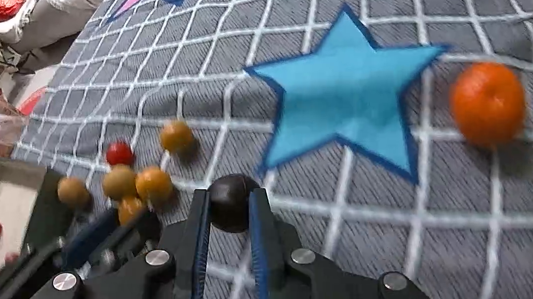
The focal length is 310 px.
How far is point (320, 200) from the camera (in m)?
0.139
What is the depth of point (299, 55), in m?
0.192
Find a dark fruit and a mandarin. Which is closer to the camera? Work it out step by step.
Dark fruit: pixel (230, 203), depth ≈ 12.9 cm
Mandarin: pixel (488, 103), depth ≈ 9.2 cm
Comparison: 9.2 < 12.9
Closer to the camera: mandarin
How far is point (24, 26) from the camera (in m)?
1.788
